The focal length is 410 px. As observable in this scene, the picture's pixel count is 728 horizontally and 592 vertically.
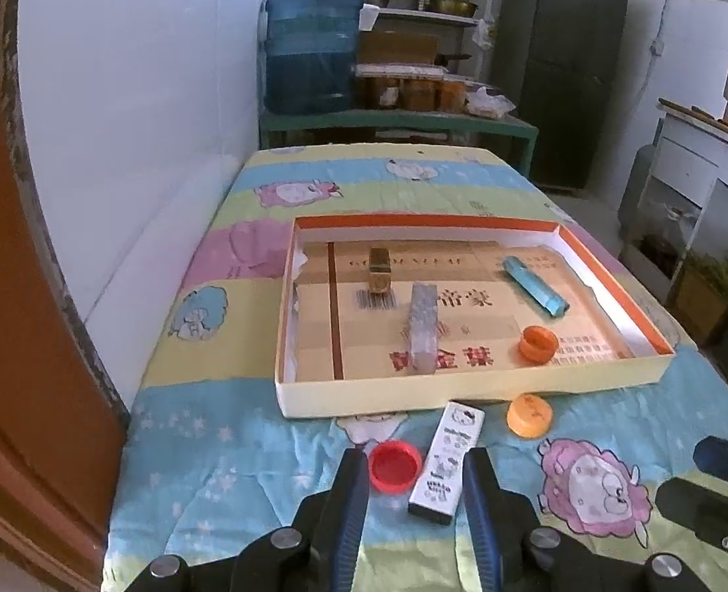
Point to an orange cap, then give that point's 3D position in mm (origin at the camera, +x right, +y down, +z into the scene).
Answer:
(538,344), at (136, 36, 297)

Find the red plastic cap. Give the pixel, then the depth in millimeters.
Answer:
(395, 467), 210 millimeters

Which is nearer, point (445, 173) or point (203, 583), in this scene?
point (203, 583)

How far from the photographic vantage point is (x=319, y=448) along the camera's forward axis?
0.224m

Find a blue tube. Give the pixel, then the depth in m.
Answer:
(535, 284), 0.350 m

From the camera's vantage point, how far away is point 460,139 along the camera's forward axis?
83.06 inches

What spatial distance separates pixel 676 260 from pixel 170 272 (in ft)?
5.475

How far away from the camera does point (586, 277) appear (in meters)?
0.379

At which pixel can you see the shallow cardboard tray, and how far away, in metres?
(470, 384), 0.239 metres

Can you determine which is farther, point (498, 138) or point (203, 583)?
point (498, 138)

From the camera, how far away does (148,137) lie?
0.299 metres

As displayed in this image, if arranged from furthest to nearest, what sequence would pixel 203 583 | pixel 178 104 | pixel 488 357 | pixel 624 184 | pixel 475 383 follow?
1. pixel 624 184
2. pixel 178 104
3. pixel 488 357
4. pixel 475 383
5. pixel 203 583

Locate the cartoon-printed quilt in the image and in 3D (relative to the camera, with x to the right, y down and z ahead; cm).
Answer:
[265,442], at (-6.1, 8.5, 22.8)

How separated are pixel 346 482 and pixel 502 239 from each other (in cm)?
39.2

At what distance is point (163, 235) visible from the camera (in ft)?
1.116

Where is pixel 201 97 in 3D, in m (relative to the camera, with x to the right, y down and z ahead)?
(-0.211, -0.256, 0.446)

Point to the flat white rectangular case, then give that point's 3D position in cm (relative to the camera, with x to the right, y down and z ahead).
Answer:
(447, 464), at (4.5, 9.2, 20.7)

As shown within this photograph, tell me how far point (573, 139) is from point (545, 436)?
2347mm

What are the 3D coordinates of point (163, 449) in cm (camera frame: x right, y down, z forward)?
(-12.9, 9.0, 22.1)

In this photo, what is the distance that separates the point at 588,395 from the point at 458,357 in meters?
0.102

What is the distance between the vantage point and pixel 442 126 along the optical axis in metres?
1.086

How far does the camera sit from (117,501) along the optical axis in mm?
190

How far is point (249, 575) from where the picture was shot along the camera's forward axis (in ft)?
0.204
